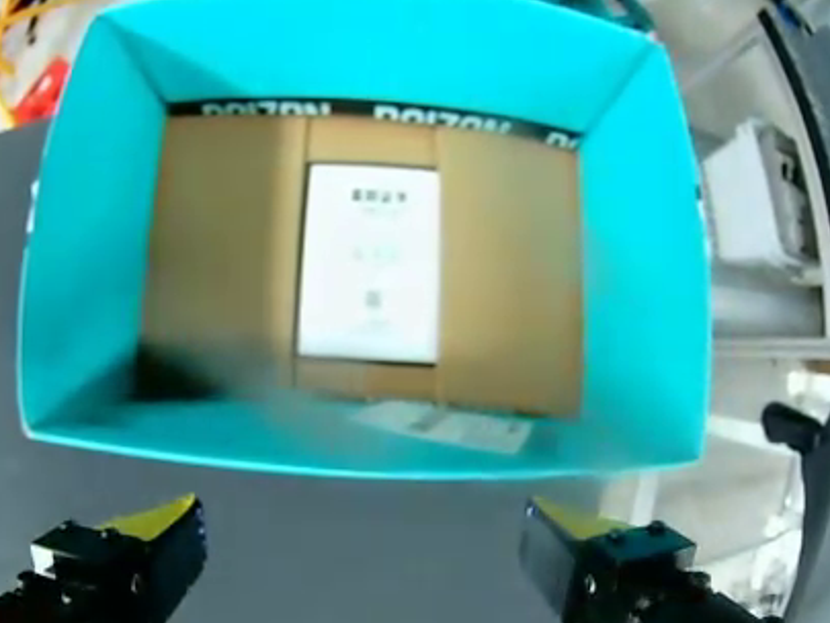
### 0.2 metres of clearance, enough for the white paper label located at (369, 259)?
Yes.

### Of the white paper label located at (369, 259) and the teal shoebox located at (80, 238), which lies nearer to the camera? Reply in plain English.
Of the white paper label located at (369, 259) and the teal shoebox located at (80, 238), the shallower in depth is the teal shoebox.

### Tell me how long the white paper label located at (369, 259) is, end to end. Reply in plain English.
Measured along its longest side, the white paper label located at (369, 259) is about 0.163 metres.

